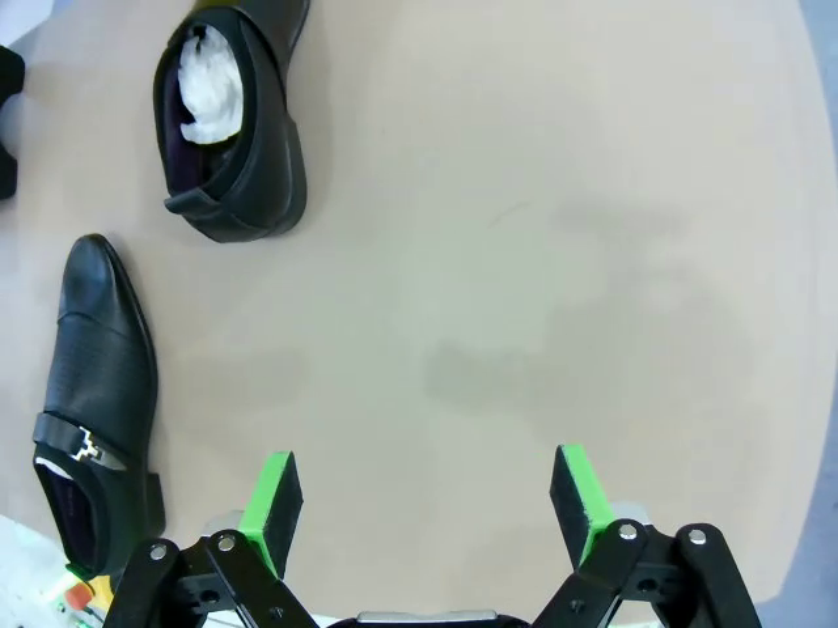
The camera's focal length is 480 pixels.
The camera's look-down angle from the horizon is 79°.
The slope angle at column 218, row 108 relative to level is 34°.
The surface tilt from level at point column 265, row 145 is 84°.
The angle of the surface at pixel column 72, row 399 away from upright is 60°.
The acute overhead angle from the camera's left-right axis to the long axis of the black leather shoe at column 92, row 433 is 87°.
